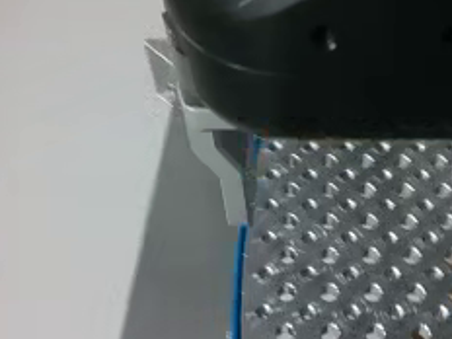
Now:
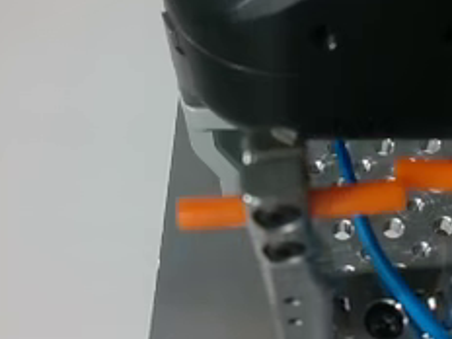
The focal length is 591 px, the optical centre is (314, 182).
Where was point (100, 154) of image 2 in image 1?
[67, 283]
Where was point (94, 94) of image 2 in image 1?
[68, 219]
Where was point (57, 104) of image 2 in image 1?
[32, 228]
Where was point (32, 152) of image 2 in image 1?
[3, 278]
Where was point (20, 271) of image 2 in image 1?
out of view
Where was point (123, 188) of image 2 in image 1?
[85, 320]
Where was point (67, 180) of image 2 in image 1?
[33, 309]
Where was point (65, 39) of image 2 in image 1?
[46, 161]
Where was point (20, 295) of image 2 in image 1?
out of view
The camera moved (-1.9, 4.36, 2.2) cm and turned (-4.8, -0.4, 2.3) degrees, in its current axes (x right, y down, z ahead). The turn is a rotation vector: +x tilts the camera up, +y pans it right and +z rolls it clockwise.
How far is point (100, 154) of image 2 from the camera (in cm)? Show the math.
Same point in image 1: (67, 283)
Lens distortion: small
Without the rotation = (67, 283) rotated by (4.8, 0.4, -2.3) degrees = (78, 242)
Disparity in y = 242 - 154 = 88 px
Pixels from centre = 242 - 182 = 60 px
Depth = (focal length · move down - pixels from centre · move ahead) / disparity = (591 · 4.36 - 60 · 2.2) / 88 = (2576.76 - 132) / 88 = 2444.76 / 88 = 27.8 cm
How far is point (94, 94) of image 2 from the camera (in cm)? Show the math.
Same point in image 1: (68, 219)
Lens distortion: small
Without the rotation = (68, 219) rotated by (4.8, 0.4, -2.3) degrees = (74, 179)
Disparity in y = 179 - 94 = 85 px
Pixels from centre = 179 - 182 = -3 px
Depth = (focal length · move down - pixels from centre · move ahead) / disparity = (591 · 4.36 - (-3) · 2.2) / 85 = (2576.76 - (-6.6)) / 85 = 2583.36 / 85 = 30.4 cm
